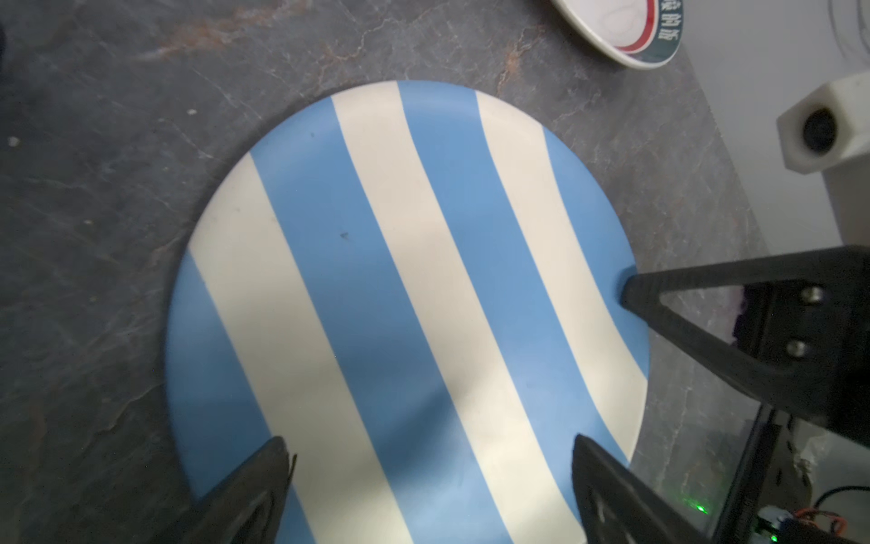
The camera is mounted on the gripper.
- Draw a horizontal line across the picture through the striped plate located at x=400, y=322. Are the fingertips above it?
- no
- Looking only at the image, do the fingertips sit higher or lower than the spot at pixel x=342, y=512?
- higher
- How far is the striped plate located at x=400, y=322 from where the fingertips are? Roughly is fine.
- 5 centimeters
